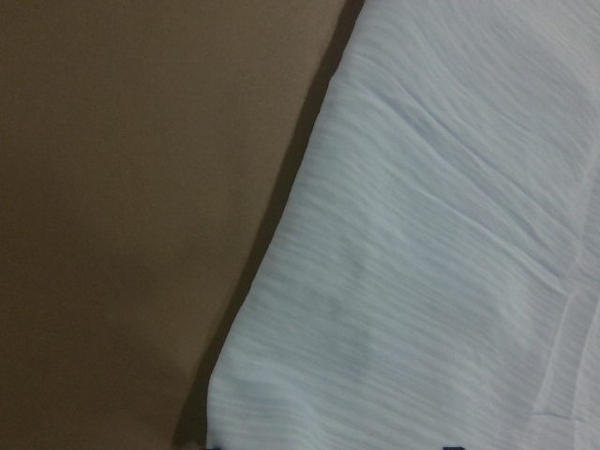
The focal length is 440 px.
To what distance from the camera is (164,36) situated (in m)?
0.153

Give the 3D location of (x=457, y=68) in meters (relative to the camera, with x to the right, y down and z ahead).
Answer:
(0.072, -0.073, 0.199)

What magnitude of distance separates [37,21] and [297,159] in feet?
0.321

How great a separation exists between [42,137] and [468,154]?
0.171 metres

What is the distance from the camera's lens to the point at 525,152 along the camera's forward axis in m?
0.215

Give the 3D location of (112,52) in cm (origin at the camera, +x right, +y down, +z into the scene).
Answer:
(-6.4, -5.9, 14.7)

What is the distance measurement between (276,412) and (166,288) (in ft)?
0.202

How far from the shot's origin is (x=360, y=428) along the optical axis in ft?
0.579

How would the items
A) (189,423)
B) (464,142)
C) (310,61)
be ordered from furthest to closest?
1. (464,142)
2. (310,61)
3. (189,423)

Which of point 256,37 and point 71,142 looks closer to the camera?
point 71,142

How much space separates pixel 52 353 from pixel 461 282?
163mm

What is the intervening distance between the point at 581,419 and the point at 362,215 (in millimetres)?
172

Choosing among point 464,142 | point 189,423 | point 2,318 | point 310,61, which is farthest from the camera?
point 464,142

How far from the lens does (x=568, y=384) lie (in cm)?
22.6

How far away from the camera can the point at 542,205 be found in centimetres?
21.9

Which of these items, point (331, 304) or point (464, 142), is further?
point (464, 142)

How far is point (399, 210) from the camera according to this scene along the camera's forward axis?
18.4 cm

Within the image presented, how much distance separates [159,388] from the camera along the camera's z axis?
5.94 inches

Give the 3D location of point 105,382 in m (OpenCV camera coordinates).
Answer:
(-0.065, 0.051, 0.144)

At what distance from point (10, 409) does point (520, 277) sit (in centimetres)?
21.4

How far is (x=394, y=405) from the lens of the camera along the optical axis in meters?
0.183

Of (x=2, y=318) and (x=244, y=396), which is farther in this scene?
(x=244, y=396)

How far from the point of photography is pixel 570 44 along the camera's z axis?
0.231 metres
